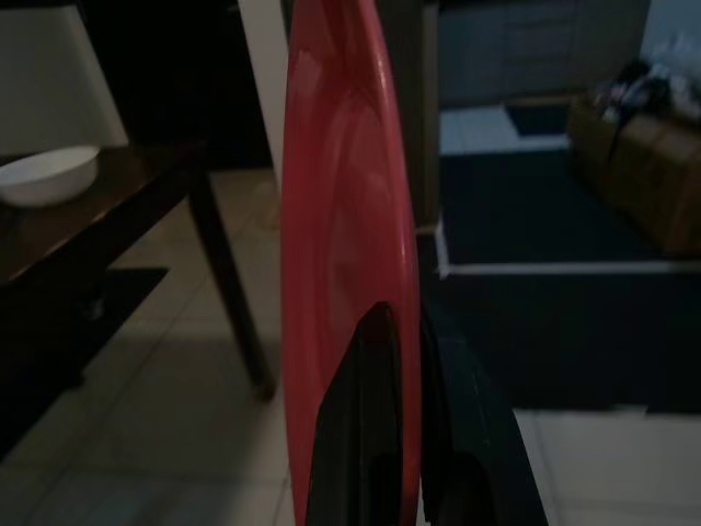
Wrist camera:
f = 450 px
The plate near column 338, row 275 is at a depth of 17.5 cm.
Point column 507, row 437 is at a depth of 6.7 cm.
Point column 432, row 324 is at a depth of 8.2 cm.
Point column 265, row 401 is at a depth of 109.9 cm.
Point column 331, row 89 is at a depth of 15.6 cm.
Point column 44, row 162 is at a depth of 66.2 cm.
